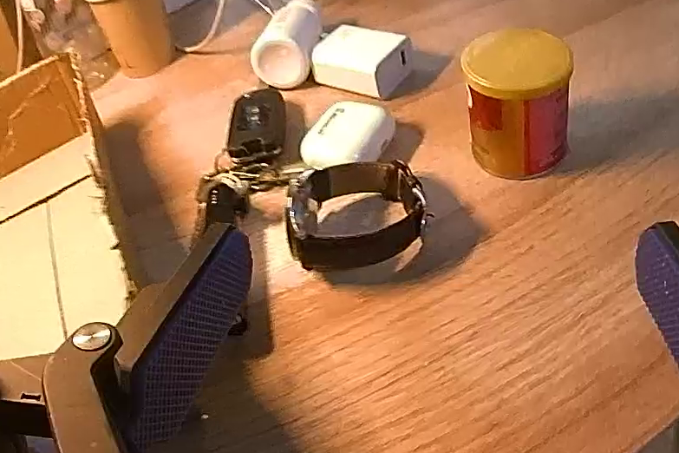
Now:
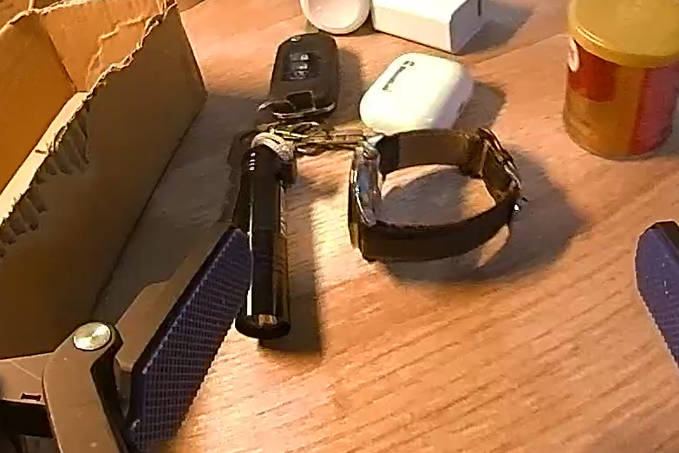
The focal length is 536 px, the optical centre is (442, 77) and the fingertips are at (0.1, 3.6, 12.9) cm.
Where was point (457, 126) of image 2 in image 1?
[380, 159]
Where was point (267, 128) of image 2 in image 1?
[226, 170]
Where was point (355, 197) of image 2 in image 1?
[291, 219]
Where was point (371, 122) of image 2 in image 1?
[310, 161]
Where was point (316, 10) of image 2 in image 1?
[265, 69]
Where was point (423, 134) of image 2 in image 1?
[348, 168]
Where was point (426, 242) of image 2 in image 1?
[351, 253]
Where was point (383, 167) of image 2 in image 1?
[316, 195]
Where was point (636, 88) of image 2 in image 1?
[520, 118]
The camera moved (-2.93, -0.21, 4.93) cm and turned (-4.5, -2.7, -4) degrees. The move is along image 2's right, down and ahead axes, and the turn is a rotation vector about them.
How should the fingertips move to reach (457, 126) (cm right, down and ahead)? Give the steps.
In image 1: (380, 159)
Lens distortion: small
With the camera's turn undone = (380, 159) rotated by (4.5, 2.7, 4) degrees = (402, 113)
Disparity in x = 402 − 457 = -55 px
Pixels from centre = 402 − 442 = -40 px
Depth = (focal length × move right − pixels from centre × move ahead) / disparity = (536 × (-2.93) − (-40) × 4.93) / (-55) = (-1570.48 − (-197.2)) / (-55) = -1373.28 / (-55) = 25.0 cm
Right of the camera = (x − centre x) × depth / focal length = (457 − 442) × 25.0 / 536 = 0.7 cm
Down from the camera = (y − centre y) × depth / focal length = (126 − 77) × 25.0 / 536 = 2.3 cm
From the fingertips = (right, down, depth) − fingertips = (0.7, 2.3, 25.0) − (0.1, 3.6, 12.9) = (0.6, -1.3, 12.1) cm
If I closed now, would that point be between the fingertips? no
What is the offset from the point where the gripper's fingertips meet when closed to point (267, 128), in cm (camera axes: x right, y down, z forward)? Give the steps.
In image 1: (226, 170)
Lens distortion: too large to triangulate
Depth ≈ 24.9 cm
Right of the camera ≈ -8.5 cm
Down from the camera ≈ 2.5 cm
From the fingertips = (right, down, depth) − fingertips = (-8.5, 2.5, 24.9) − (0.1, 3.6, 12.9) = (-8.6, -1.1, 12.0) cm
If I closed now, would that point be between the fingertips? no
